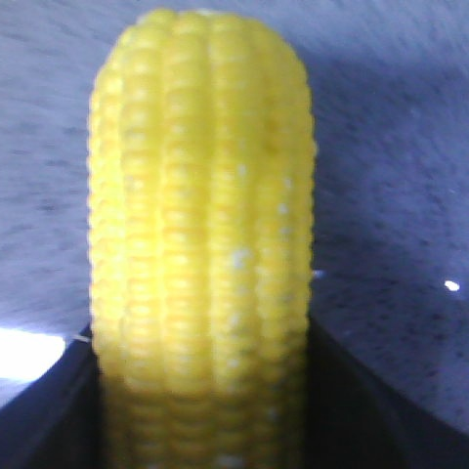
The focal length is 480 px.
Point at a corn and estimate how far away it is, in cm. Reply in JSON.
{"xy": [200, 161], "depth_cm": 8.4}
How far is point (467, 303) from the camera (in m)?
0.165
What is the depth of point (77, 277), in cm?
16.7
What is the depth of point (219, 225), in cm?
8.5
